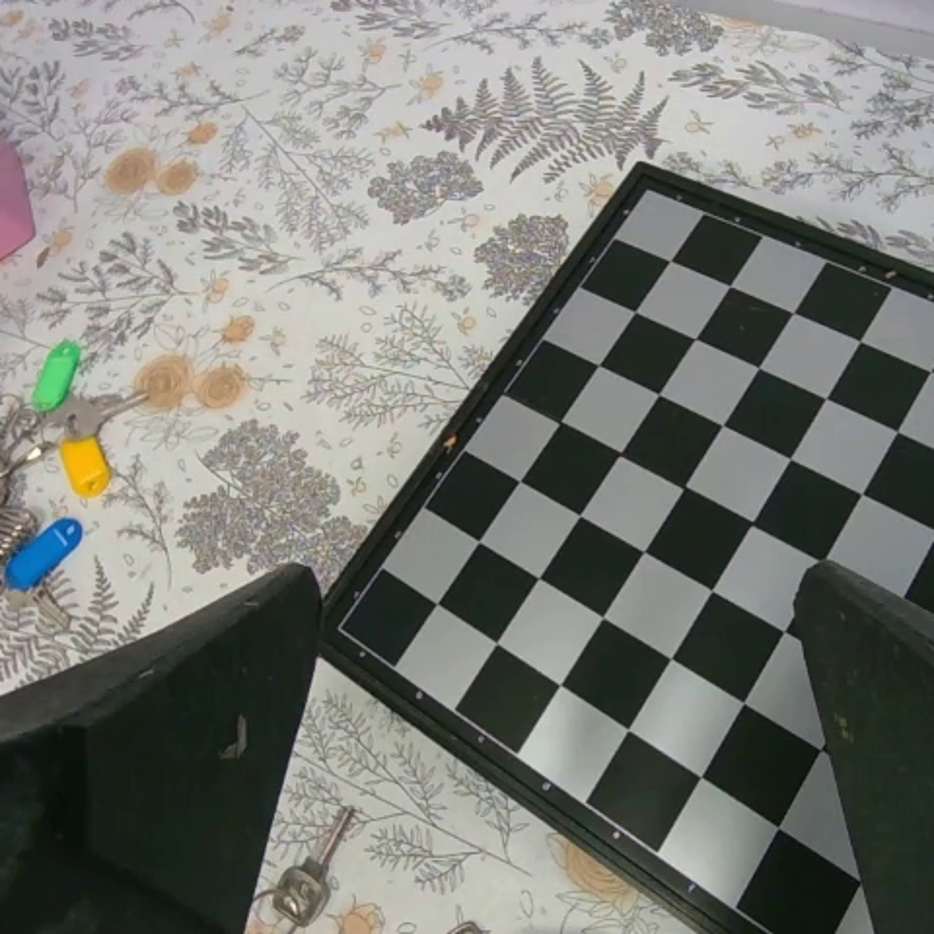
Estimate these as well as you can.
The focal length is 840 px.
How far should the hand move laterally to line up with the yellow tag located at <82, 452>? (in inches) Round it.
11 to the left

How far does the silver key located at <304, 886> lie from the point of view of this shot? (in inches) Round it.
15

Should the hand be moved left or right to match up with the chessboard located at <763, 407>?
right

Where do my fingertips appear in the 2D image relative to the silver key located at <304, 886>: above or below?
above

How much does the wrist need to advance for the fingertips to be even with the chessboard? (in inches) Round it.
8

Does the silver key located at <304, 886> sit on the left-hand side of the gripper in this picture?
yes

